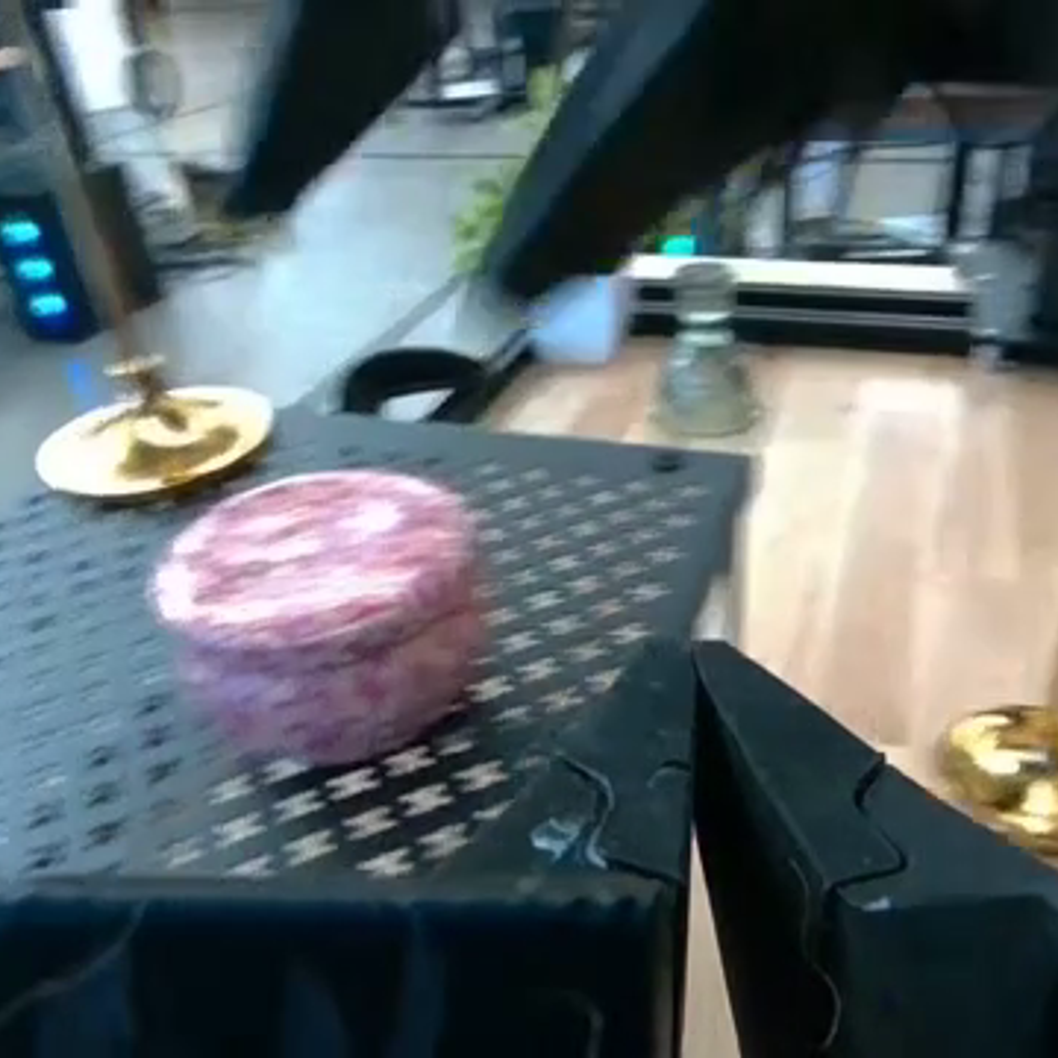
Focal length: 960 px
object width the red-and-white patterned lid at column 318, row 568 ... 2.5 inches
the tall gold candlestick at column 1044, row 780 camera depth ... 13.5 inches
